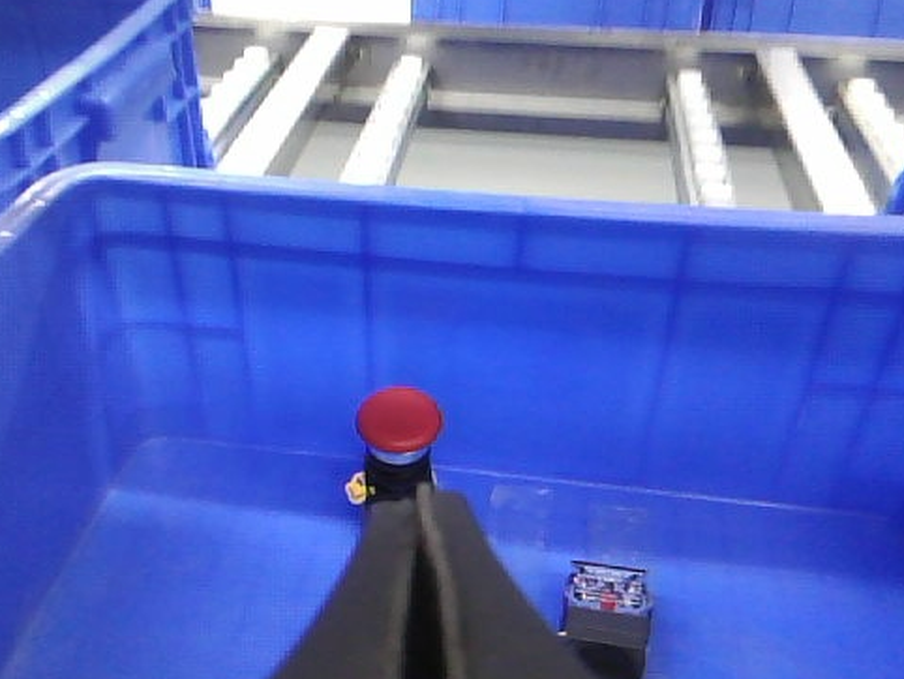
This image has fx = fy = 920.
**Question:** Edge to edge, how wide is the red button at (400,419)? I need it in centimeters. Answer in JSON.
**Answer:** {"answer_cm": 3.7}

